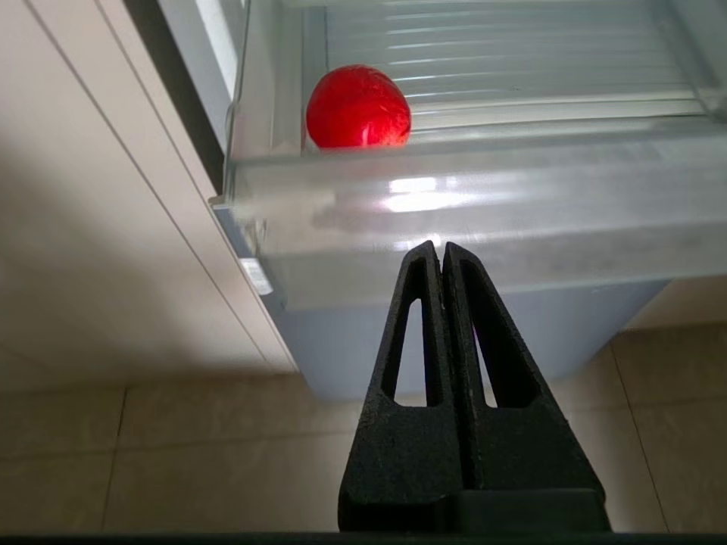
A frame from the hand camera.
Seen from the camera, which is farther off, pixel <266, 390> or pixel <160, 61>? Pixel <266, 390>
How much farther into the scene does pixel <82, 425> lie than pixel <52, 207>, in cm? ~54.9 cm
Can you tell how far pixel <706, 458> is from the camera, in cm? ~105.8 cm
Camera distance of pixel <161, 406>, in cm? ~118.6 cm
